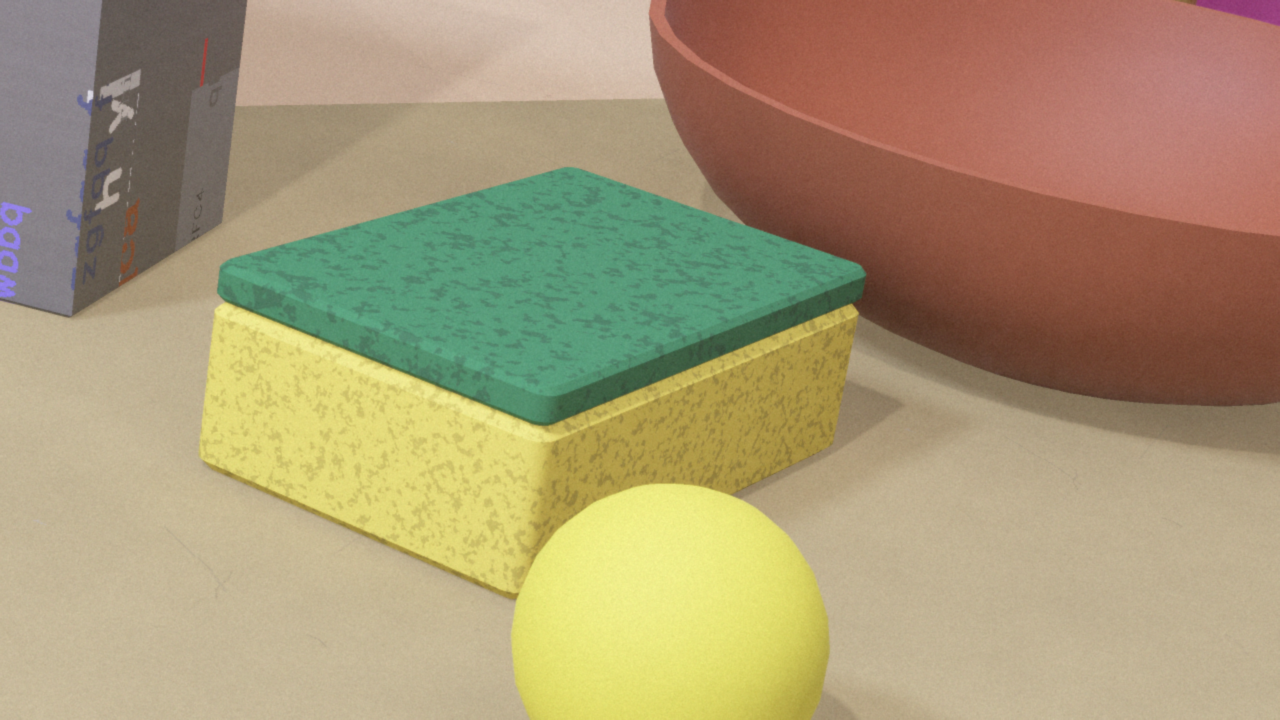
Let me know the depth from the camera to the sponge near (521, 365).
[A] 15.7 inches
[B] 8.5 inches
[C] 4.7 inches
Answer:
[A] 15.7 inches
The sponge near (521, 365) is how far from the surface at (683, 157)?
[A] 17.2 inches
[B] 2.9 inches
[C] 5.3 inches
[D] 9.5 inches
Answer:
[D] 9.5 inches
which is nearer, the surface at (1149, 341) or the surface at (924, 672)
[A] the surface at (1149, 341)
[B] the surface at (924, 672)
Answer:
[B] the surface at (924, 672)
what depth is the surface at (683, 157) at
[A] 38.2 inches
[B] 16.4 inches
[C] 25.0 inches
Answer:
[C] 25.0 inches
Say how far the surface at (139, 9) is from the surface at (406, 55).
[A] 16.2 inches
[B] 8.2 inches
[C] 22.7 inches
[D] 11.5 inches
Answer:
[B] 8.2 inches
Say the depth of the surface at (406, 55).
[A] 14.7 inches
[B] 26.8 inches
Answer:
[B] 26.8 inches
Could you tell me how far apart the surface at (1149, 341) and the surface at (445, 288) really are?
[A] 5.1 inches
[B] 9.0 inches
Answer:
[A] 5.1 inches
